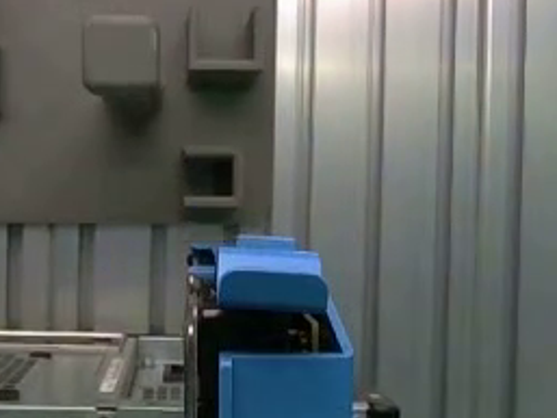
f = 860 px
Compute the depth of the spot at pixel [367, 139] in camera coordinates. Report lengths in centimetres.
I'd say 48.6 centimeters.
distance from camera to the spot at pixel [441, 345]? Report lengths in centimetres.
The camera is 49.1 centimeters from the spot at pixel [441, 345].
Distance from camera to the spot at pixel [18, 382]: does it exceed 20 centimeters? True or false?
true
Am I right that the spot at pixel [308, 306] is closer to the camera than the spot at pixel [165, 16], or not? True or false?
true
